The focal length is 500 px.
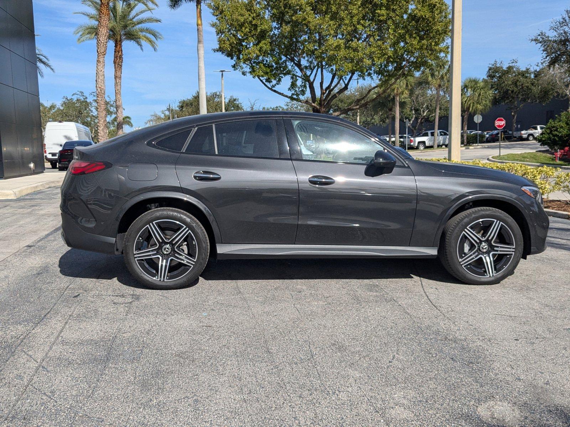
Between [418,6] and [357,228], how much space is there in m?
21.5

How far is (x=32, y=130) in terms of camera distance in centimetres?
2189

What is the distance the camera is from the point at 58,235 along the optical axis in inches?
292

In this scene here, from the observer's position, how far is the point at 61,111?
64375 mm

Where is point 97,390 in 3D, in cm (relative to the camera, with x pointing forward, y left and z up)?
(282, 106, -99)

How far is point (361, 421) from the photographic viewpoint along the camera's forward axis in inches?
99.0

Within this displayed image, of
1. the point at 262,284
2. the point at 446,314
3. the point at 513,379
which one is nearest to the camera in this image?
the point at 513,379

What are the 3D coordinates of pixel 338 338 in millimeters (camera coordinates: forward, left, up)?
(3561, -378, -888)

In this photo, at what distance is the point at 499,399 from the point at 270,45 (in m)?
23.8

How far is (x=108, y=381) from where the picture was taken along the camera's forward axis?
2.92 m

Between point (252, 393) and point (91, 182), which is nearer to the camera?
point (252, 393)

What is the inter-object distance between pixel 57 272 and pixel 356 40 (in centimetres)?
2176

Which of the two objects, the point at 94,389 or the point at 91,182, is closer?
the point at 94,389

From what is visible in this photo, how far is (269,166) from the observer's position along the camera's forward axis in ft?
15.2

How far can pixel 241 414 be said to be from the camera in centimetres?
258

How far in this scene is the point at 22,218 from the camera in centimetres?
907

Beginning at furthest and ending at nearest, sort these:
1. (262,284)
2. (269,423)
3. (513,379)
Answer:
(262,284), (513,379), (269,423)

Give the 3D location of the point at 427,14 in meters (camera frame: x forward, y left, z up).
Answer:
(23.06, -6.56, 9.14)

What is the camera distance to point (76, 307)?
4.23 m

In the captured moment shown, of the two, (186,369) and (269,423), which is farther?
(186,369)

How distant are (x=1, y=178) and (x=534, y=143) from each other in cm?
4851

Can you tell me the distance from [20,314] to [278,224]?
2274mm

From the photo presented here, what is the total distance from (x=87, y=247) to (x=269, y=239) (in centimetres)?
169
